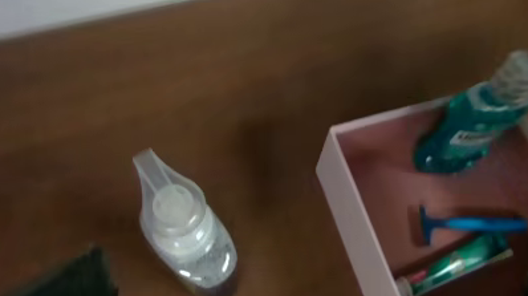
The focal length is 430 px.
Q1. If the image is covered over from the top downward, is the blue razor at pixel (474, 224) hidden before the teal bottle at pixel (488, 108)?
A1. no

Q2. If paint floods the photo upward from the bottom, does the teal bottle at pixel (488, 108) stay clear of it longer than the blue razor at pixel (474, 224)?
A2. yes

